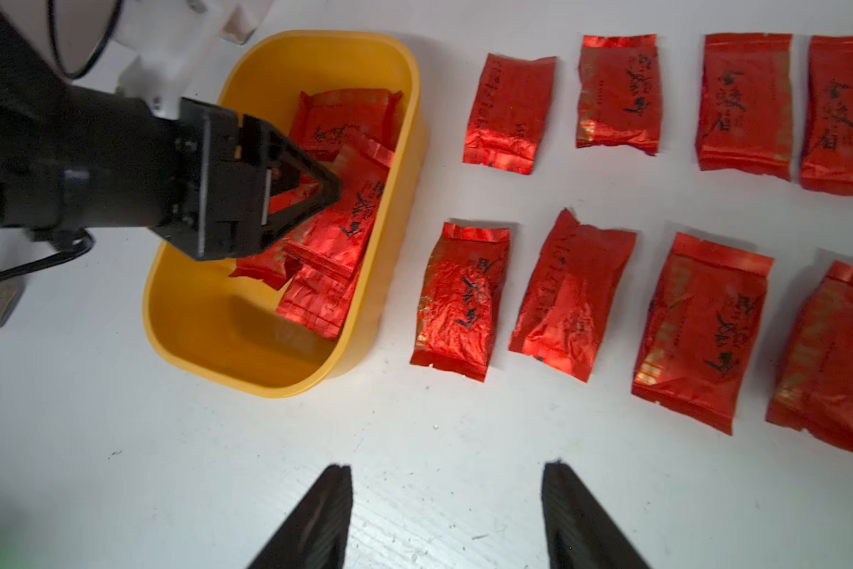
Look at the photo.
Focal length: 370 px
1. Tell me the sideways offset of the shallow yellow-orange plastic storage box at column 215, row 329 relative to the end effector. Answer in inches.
Estimate: 7.1 inches left.
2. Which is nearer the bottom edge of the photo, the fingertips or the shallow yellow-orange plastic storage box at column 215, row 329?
The fingertips are closer to the bottom edge than the shallow yellow-orange plastic storage box at column 215, row 329.
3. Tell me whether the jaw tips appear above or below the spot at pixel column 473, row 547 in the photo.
In the photo, the jaw tips are above the spot at pixel column 473, row 547.
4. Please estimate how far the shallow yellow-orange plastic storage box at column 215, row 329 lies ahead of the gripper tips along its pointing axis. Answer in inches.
Approximately 6.9 inches.
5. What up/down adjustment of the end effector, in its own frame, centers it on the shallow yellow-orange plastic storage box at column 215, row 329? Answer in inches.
Shift 3.2 inches down.
